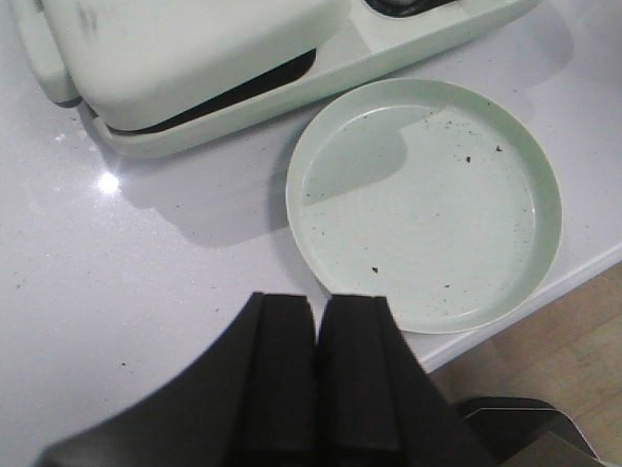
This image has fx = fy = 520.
[INFO] range to the spot at (4,316): 13.2 inches
[INFO] the spot at (246,87) depth from viewpoint: 12.7 inches
[INFO] closer to viewer the spot at (267,371) vs the spot at (180,7): the spot at (267,371)
